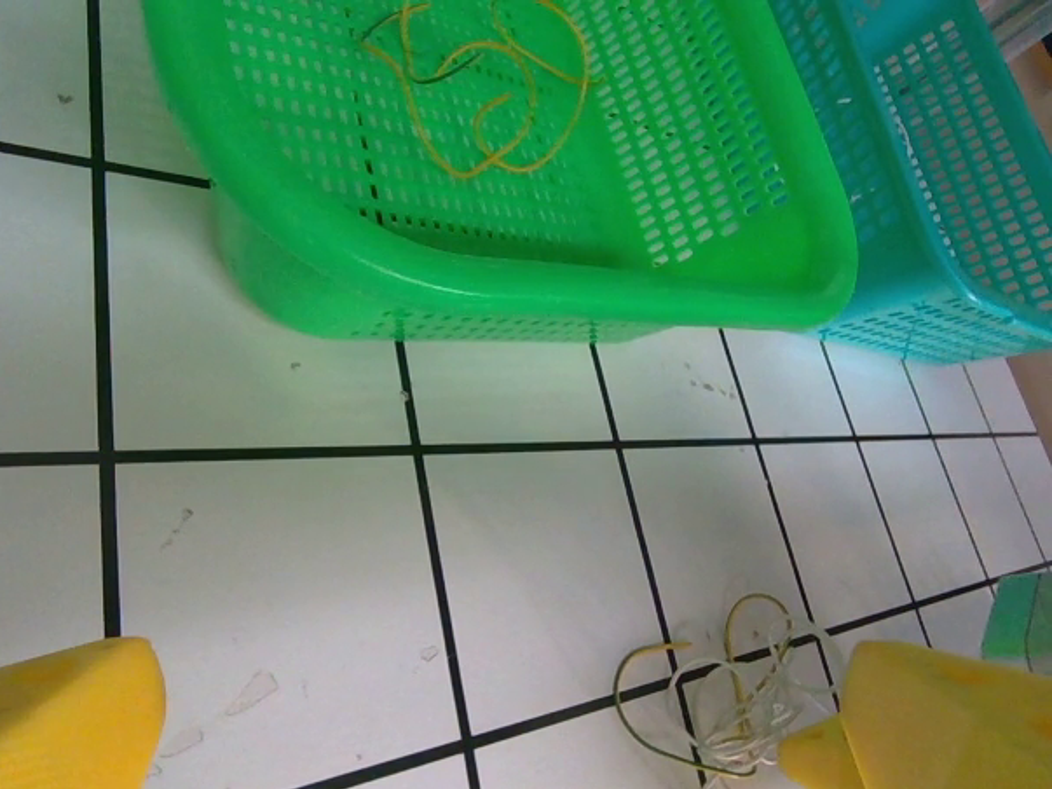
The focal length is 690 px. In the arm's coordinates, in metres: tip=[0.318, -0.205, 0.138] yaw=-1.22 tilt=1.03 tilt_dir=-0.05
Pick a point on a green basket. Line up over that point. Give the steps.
Green basket: at (689, 208)
Where the gripper would land: (245, 714)
Error right in the image ≈ 0.158 m
Error up in the image ≈ 0.223 m
Image right, in the arm's axes = (cos(yaw), sin(yaw)) = (cos(-1.22), sin(-1.22)) = (0.344, -0.939)
Image up, in the arm's axes = (-sin(yaw), cos(yaw)) = (0.939, 0.344)
Move = error right × image right + error up × image up = 0.158 × (0.344, -0.939) + 0.223 × (0.939, 0.344) = (0.264, -0.072) m
Target = tip + move = (0.318, -0.205) + (0.264, -0.072) = (0.582, -0.277) m
Distance to move = √(0.264² + (-0.072)²) = 0.274 m
Lined up to begin with (within 0.02 m)? 0.274 ≥ 0.02, so no
